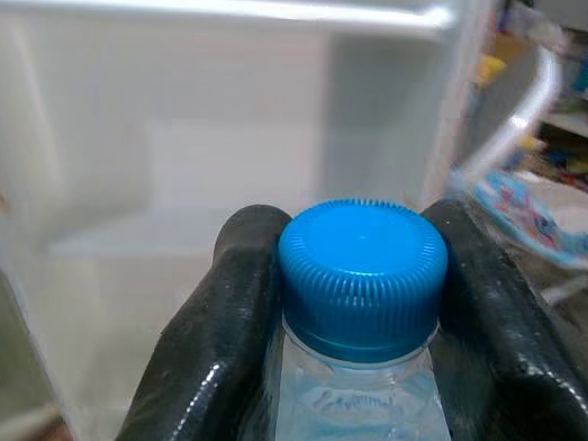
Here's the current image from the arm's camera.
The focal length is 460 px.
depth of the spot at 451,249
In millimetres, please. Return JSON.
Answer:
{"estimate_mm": 75}
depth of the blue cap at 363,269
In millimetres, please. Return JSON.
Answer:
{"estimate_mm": 71}
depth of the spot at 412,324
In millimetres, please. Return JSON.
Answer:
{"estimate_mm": 74}
